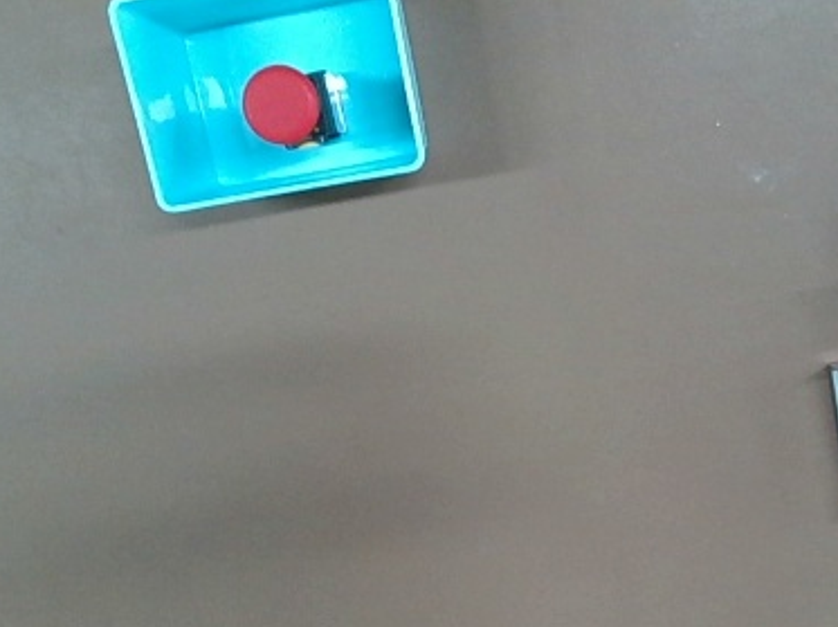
> What's the red button's width in mm? Just the number.
39
